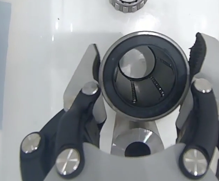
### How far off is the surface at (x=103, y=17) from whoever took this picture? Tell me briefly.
The surface at (x=103, y=17) lies at roughly 14.8 centimetres from the camera.

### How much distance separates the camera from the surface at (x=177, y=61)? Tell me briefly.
The camera is separated from the surface at (x=177, y=61) by 9.2 centimetres.

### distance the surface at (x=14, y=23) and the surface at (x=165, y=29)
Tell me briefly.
The Euclidean distance from the surface at (x=14, y=23) to the surface at (x=165, y=29) measures 14.0 centimetres.

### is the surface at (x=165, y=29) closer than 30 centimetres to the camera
yes

